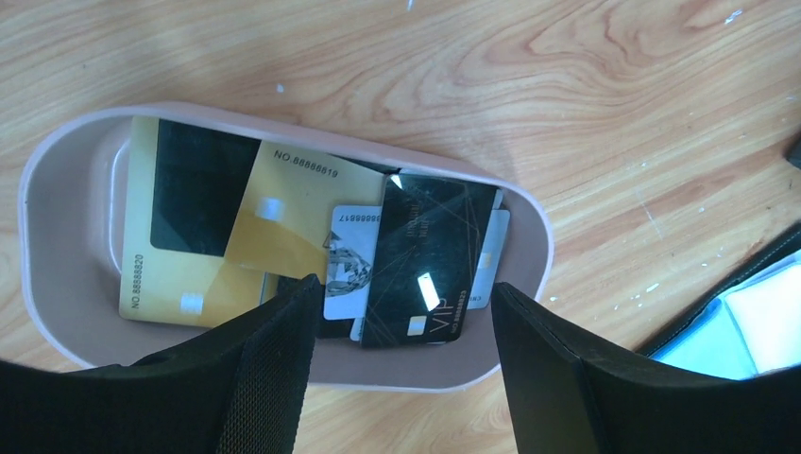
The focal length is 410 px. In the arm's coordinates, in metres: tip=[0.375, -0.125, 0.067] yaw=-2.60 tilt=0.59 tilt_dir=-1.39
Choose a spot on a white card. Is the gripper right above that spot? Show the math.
White card: pixel (354, 219)
Going straight down, the gripper lands at: (389, 250)
Error right in the picture ≈ -0.015 m
Error up in the picture ≈ 0.015 m
Picture right, in the arm's axes = (cos(yaw), sin(yaw)) = (cos(-2.60), sin(-2.60)) = (-0.857, -0.516)
Picture up, in the arm's axes = (-sin(yaw), cos(yaw)) = (0.516, -0.857)
Move = error right × picture right + error up × picture up = -0.015 × (-0.857, -0.516) + 0.015 × (0.516, -0.857) = (0.021, -0.005) m
Goal = tip + move = (0.375, -0.125) + (0.021, -0.005) = (0.396, -0.130) m
Length of the move = √(0.021² + (-0.005)²) = 0.022 m
Lined up (within 0.02 m)? 0.022 ≥ 0.02, so no
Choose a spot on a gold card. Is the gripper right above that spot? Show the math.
Gold card: pixel (304, 182)
Going straight down, the gripper lands at: (389, 250)
Error right in the picture ≈ -0.035 m
Error up in the picture ≈ 0.031 m
Picture right, in the arm's axes = (cos(yaw), sin(yaw)) = (cos(-2.60), sin(-2.60)) = (-0.857, -0.516)
Picture up, in the arm's axes = (-sin(yaw), cos(yaw)) = (0.516, -0.857)
Move = error right × picture right + error up × picture up = -0.035 × (-0.857, -0.516) + 0.031 × (0.516, -0.857) = (0.046, -0.009) m
Goal = tip + move = (0.375, -0.125) + (0.046, -0.009) = (0.421, -0.134) m
Length of the move = √(0.046² + (-0.009)²) = 0.047 m
Lined up (within 0.02 m)? 0.047 ≥ 0.02, so no
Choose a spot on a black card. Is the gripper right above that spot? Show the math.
Black card: pixel (437, 208)
Going straight down, the gripper lands at: (389, 250)
Error right in the picture ≈ 0.022 m
Error up in the picture ≈ 0.017 m
Picture right, in the arm's axes = (cos(yaw), sin(yaw)) = (cos(-2.60), sin(-2.60)) = (-0.857, -0.516)
Picture up, in the arm's axes = (-sin(yaw), cos(yaw)) = (0.516, -0.857)
Move = error right × picture right + error up × picture up = 0.022 × (-0.857, -0.516) + 0.017 × (0.516, -0.857) = (-0.010, -0.026) m
Goal = tip + move = (0.375, -0.125) + (-0.010, -0.026) = (0.365, -0.151) m
Length of the move = √((-0.010)² + (-0.026)²) = 0.028 m
Lined up (within 0.02 m)? 0.028 ≥ 0.02, so no
